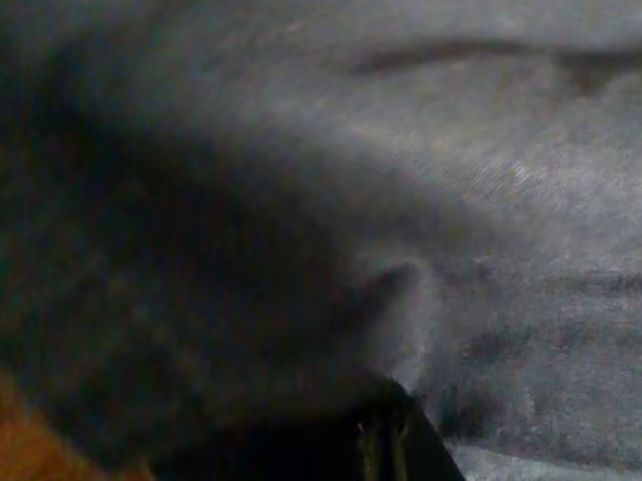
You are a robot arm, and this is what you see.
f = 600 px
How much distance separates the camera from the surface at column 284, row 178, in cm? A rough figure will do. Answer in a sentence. In camera coordinates, the surface at column 284, row 178 has a depth of 10 cm.
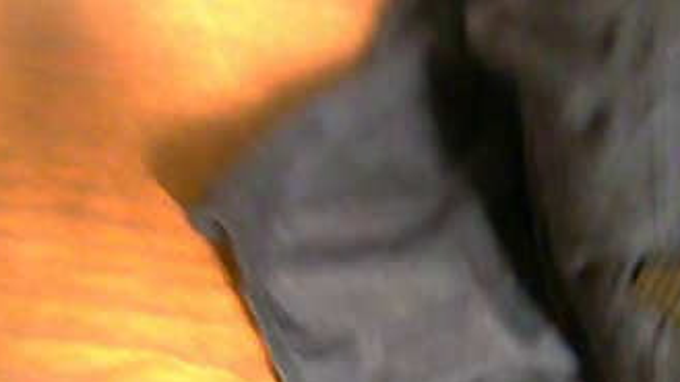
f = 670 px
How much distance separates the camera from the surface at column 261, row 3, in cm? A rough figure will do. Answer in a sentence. In camera coordinates, the surface at column 261, row 3 has a depth of 33 cm.
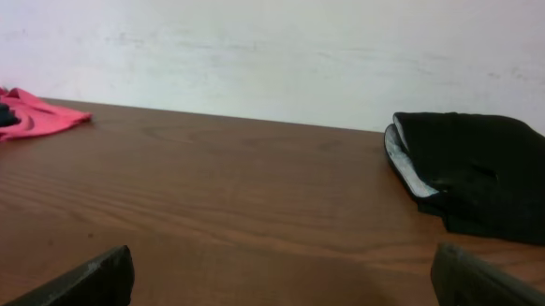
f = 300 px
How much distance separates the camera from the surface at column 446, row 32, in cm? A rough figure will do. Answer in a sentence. In camera coordinates, the surface at column 446, row 32 has a depth of 50 cm.
